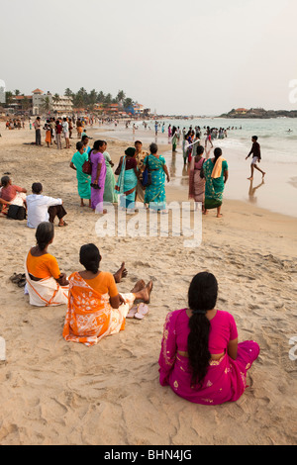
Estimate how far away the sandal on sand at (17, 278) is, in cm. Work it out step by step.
Edge pixels: (9, 279), (25, 279)
Physical size ≈ 20.3 cm
Size in pixels = 25 - 9 = 16 px
Focal length ≈ 340 px
Depth = focal length * physical size / size in pixels = 340 * 20.3 / 16 = 431.4 cm
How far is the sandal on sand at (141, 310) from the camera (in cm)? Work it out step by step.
Edge pixels: (141, 302), (141, 319)
Physical size ≈ 18.5 cm
Size in pixels = 319 - 302 = 17 px
Depth = focal length * physical size / size in pixels = 340 * 18.5 / 17 = 370.0 cm
